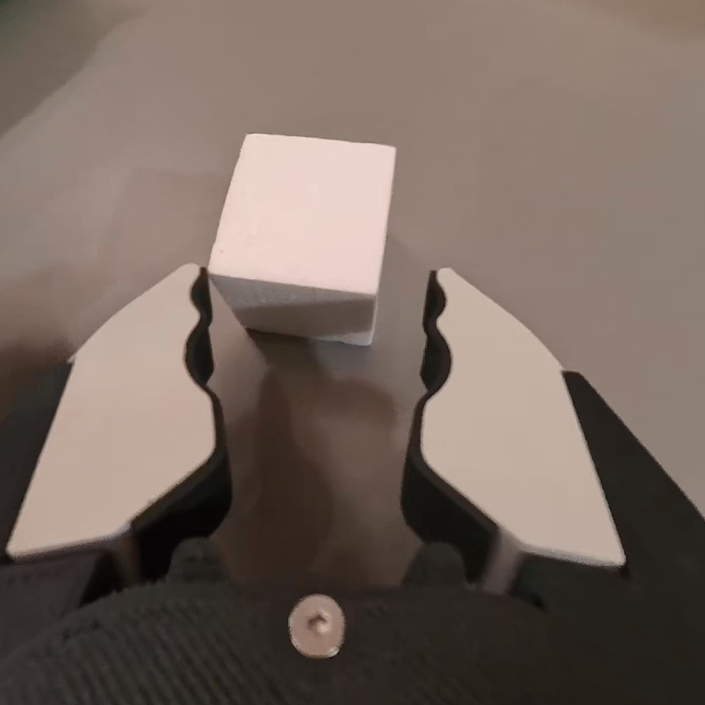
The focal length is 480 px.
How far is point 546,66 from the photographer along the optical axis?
20.6 centimetres

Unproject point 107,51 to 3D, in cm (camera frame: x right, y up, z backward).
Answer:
(-12.3, 15.0, -21.3)

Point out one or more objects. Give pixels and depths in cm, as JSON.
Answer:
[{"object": "desk", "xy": [551, 158], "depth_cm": 19.2}]

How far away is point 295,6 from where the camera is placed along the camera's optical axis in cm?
21.9

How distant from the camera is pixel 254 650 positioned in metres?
0.052

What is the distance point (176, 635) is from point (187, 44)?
0.251 meters

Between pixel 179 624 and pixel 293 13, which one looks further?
pixel 293 13

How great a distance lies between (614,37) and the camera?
21.0cm

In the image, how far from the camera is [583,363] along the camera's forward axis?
169 millimetres

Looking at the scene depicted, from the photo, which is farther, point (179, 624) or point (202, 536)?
point (202, 536)

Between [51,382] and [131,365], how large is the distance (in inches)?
0.54

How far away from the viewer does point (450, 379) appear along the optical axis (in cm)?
9.2

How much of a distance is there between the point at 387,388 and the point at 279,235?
68 mm

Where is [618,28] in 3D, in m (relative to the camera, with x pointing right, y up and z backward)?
(0.122, 0.150, -0.211)

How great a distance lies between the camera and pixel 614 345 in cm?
17.1

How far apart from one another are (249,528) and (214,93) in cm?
18.4

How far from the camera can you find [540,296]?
176 millimetres
